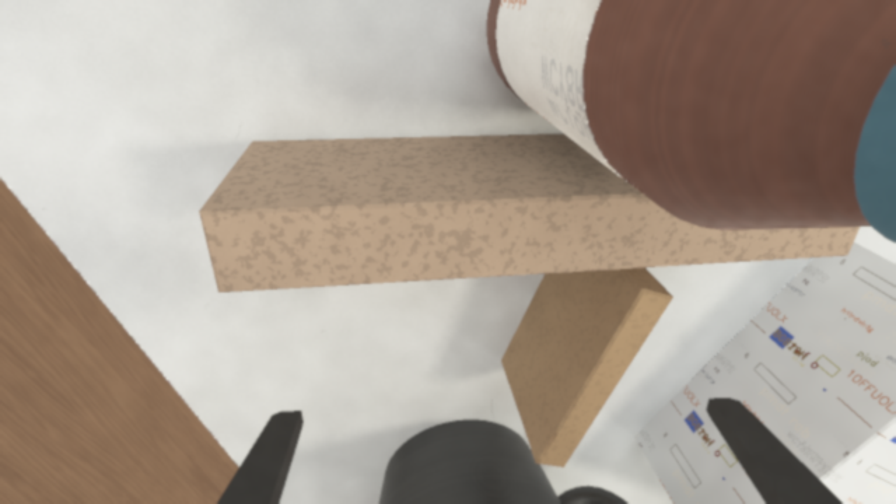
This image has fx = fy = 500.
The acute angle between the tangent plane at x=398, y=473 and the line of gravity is 10°.
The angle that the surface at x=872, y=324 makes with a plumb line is 0°.
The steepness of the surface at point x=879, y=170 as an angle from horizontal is 90°.
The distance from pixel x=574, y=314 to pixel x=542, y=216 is 62 mm.
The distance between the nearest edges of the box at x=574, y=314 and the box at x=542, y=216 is 9 mm.
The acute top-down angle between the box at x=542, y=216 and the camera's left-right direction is 1°.
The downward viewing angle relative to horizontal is 61°.
